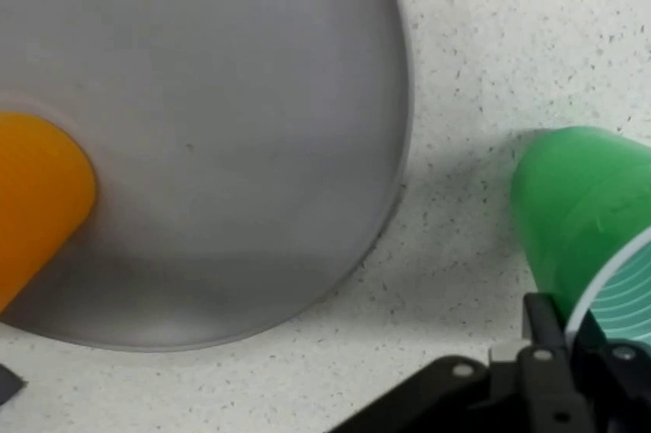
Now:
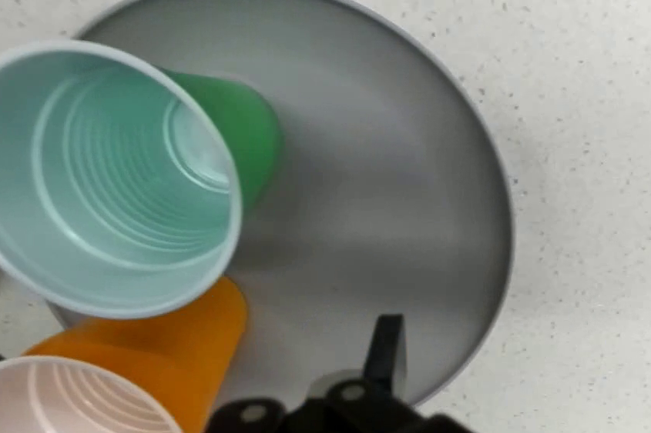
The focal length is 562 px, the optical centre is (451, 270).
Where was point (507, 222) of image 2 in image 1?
[402, 32]
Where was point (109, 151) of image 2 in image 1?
out of view
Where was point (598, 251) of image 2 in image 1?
[533, 75]
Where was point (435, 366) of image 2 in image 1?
[337, 247]
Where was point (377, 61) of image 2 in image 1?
out of view
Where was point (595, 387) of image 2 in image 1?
hidden
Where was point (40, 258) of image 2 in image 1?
out of view
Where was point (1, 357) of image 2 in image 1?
out of view
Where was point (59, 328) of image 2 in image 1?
out of view
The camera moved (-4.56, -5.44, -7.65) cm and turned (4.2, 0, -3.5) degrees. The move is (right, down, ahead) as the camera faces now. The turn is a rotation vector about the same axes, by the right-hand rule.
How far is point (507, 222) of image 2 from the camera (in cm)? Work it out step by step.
Match in image 1: (402, 32)
Lens distortion: small
Without the rotation = (402, 32) rotated by (-4.2, 0, 3.5) degrees = (416, 77)
Disparity in y = 77 - 222 = -145 px
Pixels from centre = 77 - 270 = -193 px
Depth = (focal length * move down - pixels from centre * move ahead) / disparity = (562 * (-5.44) - (-193) * (-7.65)) / (-145) = (-3057.28 - 1476.45) / (-145) = -4533.73 / (-145) = 31.3 cm
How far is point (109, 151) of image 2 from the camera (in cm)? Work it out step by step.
Match in image 1: out of view, so can't triangulate
Estimated depth ≈ 23.9 cm
